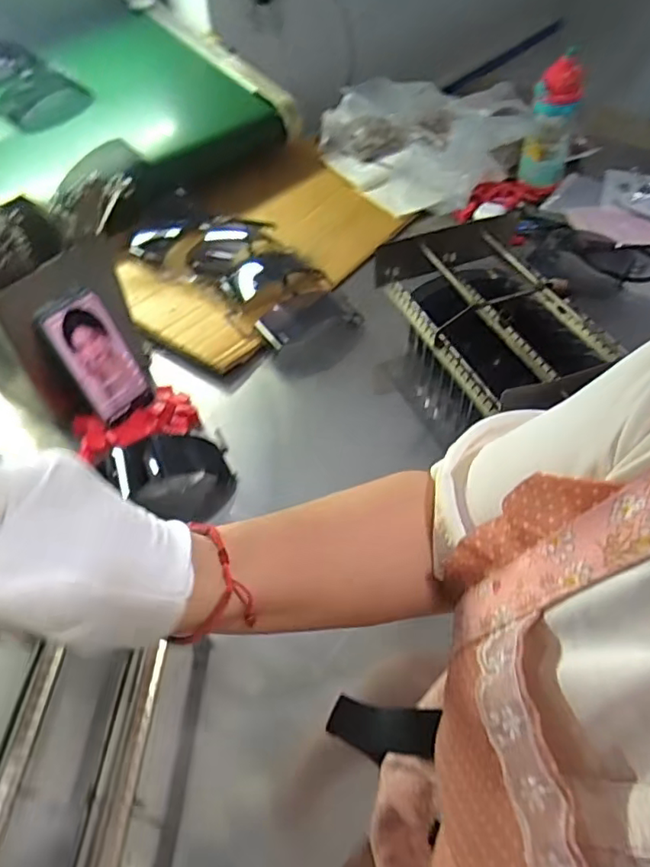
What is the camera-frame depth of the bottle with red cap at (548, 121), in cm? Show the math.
Opposite edges: (567, 53), (535, 188)
True size across the view ≈ 24.9 cm
Apparent size = √((567 - 535)² + (188 - 53)²) = 139 px
Focal length ≈ 590 px
Depth = focal length × true size / apparent size = 590 × 24.9 / 139 = 105.7 cm
